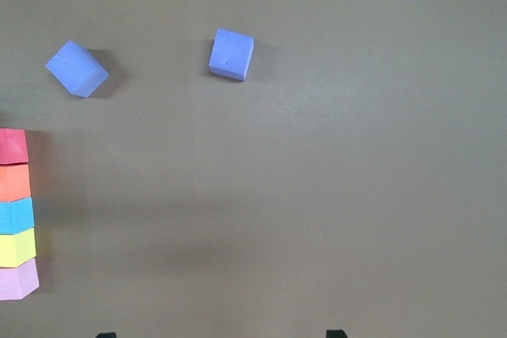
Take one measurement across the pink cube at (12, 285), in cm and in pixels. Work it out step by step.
Real size ≈ 6.0 cm
Edges: (9, 268), (16, 299)
Apparent size = √((16 − 9)² + (299 − 268)²) = 32 px
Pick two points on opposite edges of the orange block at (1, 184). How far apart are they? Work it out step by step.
Real size ≈ 6.1 cm
Edges: (1, 166), (2, 200)
Apparent size = √((2 − 1)² + (200 − 166)²) = 34 px
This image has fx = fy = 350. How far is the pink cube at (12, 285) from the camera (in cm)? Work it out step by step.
Depth = focal length × real size ÷ apparent size = 350 × 6.0 ÷ 32 = 65.6 cm
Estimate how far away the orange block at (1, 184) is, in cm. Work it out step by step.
Depth = focal length × real size ÷ apparent size = 350 × 6.1 ÷ 34 = 62.8 cm
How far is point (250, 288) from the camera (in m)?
0.705
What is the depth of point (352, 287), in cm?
70.2
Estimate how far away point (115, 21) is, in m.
0.611
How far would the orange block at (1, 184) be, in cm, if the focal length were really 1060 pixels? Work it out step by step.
Depth = focal length × real size ÷ apparent size = 1060 × 6.1 ÷ 34 = 190.2 cm
